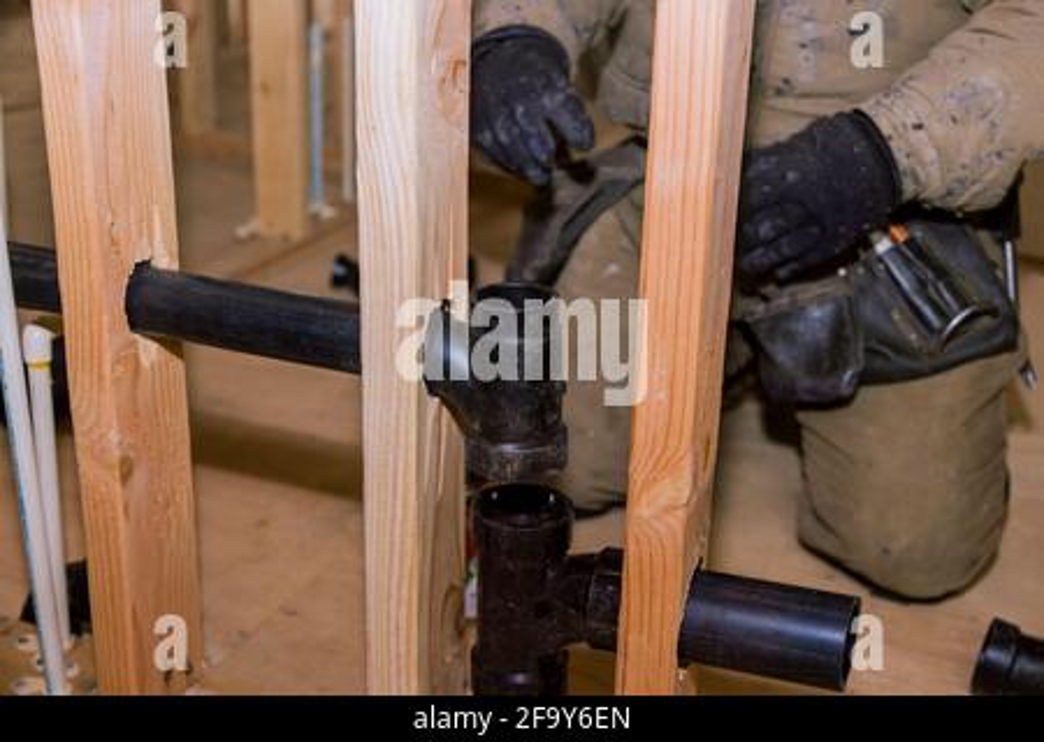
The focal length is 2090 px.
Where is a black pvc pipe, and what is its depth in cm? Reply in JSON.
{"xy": [212, 314], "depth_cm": 141.9}
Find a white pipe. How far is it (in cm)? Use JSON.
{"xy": [47, 462], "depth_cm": 156.9}
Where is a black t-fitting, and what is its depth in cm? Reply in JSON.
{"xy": [502, 381], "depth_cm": 132.4}
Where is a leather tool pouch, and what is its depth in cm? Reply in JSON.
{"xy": [878, 323], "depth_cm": 187.8}
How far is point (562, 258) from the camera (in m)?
2.019
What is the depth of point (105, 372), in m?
1.448
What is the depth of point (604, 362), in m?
1.884
